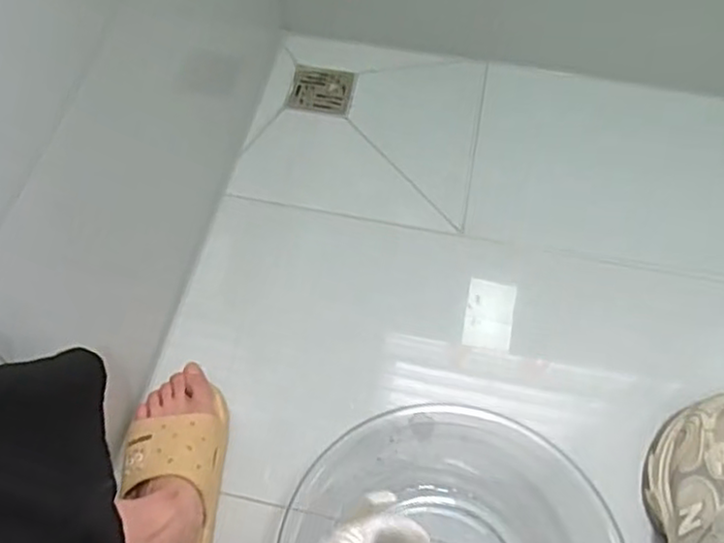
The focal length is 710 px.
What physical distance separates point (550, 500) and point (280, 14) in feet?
2.889

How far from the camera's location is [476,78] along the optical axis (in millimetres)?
1191

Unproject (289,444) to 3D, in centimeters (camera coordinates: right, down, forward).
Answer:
(-8.9, 21.2, 86.1)

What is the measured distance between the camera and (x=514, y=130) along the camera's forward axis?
1.102 m

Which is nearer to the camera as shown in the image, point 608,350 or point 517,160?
point 608,350

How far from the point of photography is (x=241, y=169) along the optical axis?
1.046 m

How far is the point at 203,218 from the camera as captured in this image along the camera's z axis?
38.04 inches

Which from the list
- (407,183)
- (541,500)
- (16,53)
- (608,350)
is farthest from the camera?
(407,183)

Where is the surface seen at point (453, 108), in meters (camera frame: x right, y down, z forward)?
(0.146, -0.262, 1.140)

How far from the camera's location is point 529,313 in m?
0.991

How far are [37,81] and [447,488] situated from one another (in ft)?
1.910

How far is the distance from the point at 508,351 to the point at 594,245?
0.200 m

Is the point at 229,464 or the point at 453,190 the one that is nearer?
the point at 229,464

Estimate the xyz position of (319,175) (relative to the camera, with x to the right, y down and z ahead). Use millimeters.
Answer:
(-64, -143, 1052)

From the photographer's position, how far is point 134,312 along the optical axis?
0.858 meters

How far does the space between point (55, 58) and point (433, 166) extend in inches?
25.15

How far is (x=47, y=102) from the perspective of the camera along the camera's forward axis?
1.728 ft

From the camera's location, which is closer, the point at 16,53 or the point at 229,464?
the point at 16,53

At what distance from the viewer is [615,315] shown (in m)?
0.969

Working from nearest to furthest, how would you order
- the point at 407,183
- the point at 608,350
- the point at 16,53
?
the point at 16,53 < the point at 608,350 < the point at 407,183

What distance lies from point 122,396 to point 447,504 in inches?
15.72

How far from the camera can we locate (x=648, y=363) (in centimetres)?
93.5

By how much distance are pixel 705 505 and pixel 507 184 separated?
505 mm
